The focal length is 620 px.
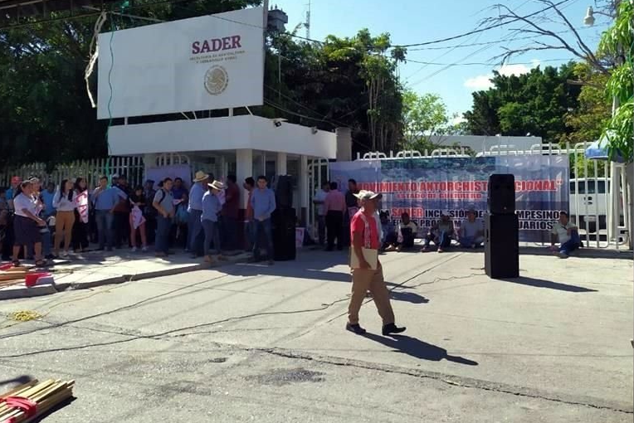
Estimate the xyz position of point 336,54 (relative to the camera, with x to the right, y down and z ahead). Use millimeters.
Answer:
(875, -7037, 27779)

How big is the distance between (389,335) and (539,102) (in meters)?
45.6

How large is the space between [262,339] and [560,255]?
921 cm

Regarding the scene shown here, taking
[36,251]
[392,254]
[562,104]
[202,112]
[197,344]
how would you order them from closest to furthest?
[197,344], [36,251], [392,254], [202,112], [562,104]

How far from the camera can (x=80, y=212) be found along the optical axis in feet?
47.8

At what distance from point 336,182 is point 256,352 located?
11355 millimetres

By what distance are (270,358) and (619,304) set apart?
5470 mm

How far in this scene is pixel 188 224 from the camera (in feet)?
45.9

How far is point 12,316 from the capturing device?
8.34 m

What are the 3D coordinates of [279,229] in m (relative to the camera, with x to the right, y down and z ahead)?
(-0.83, 0.39, 13.80)

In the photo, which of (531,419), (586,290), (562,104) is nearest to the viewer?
(531,419)

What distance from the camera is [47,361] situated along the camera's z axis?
6.31 m

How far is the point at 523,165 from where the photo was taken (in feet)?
50.1

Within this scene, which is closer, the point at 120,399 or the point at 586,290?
the point at 120,399

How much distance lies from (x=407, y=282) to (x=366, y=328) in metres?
3.49

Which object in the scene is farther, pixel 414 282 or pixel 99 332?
pixel 414 282

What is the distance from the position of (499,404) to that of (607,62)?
19.4m

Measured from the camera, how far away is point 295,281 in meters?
10.9

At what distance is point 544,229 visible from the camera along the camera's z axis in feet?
49.8

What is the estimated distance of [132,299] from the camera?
943 cm

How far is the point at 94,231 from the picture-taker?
53.3 feet

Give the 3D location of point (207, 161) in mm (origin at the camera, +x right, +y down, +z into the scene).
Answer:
(-2990, -1369, 17005)

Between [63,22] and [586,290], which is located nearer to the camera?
[586,290]
